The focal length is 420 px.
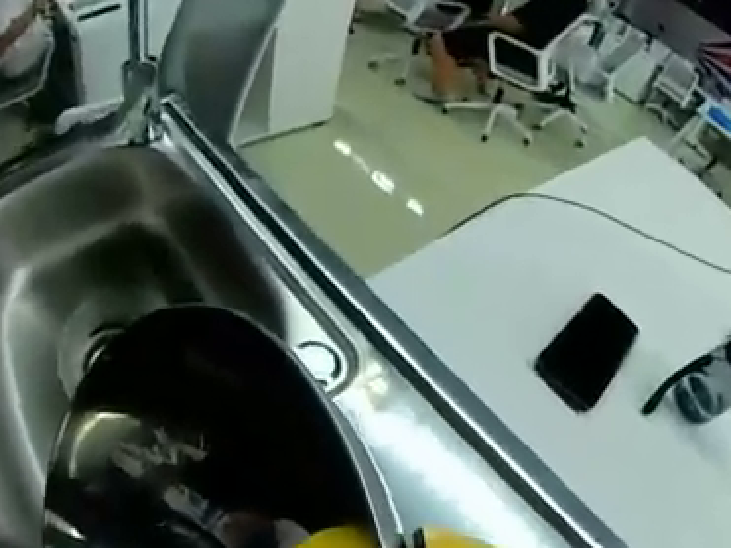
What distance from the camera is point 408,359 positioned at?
11.70 inches

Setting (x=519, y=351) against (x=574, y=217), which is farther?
(x=574, y=217)

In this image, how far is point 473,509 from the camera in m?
0.234

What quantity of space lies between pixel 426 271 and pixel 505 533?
10.75 inches

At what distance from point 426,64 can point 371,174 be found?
162.1 centimetres

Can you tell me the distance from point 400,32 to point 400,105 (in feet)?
5.818

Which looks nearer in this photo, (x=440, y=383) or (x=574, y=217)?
(x=440, y=383)

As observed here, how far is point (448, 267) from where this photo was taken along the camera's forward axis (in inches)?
17.42

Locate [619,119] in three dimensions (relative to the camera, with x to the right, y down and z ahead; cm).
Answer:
(248.0, -164.3, 343.6)

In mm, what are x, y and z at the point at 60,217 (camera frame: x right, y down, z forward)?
(-411, -87, 447)

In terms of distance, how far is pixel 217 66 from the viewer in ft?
2.501

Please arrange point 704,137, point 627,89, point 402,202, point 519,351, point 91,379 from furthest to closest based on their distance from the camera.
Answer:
point 627,89
point 704,137
point 402,202
point 519,351
point 91,379

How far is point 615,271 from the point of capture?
500 millimetres

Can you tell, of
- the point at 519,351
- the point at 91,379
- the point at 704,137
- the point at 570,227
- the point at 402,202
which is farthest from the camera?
the point at 704,137

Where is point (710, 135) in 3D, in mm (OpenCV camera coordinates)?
(3150, -1442, 2772)

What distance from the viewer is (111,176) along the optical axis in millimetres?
466

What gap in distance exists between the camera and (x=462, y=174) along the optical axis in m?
2.041

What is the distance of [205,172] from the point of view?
42.6 centimetres

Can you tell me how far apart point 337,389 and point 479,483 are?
0.118 metres

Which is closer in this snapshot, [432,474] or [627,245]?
[432,474]

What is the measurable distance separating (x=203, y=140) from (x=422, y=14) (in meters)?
2.551

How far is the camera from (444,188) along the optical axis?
1.933 metres

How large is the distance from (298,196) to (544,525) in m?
1.614
